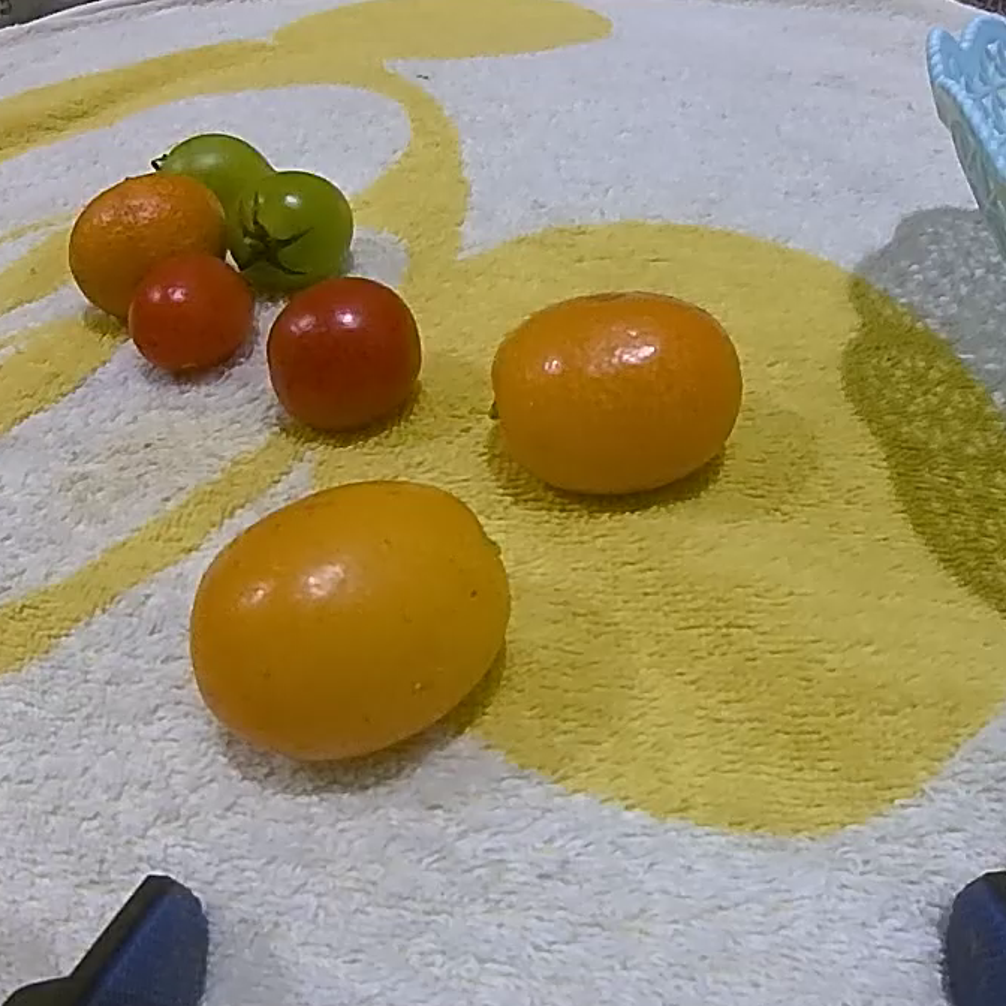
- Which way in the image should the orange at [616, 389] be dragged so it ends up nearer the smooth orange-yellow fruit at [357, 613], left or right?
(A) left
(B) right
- (A)
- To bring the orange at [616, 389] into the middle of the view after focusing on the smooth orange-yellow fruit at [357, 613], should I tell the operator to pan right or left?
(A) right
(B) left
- (A)
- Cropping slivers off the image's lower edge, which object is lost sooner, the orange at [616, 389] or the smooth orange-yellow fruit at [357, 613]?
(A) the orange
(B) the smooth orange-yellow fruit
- (B)
